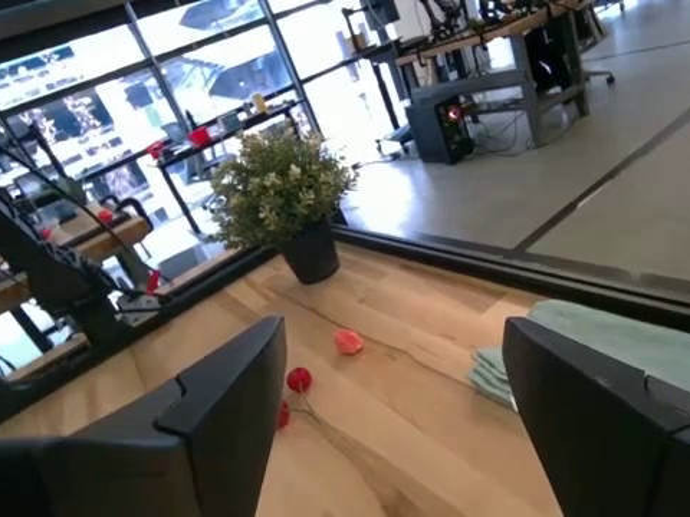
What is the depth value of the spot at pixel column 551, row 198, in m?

2.215

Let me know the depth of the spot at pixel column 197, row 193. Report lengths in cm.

361.4

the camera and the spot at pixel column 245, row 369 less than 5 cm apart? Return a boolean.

false

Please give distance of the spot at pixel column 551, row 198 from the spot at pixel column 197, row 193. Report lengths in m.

2.550

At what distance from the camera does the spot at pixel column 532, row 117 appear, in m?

2.734

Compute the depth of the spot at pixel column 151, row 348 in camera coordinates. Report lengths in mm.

660

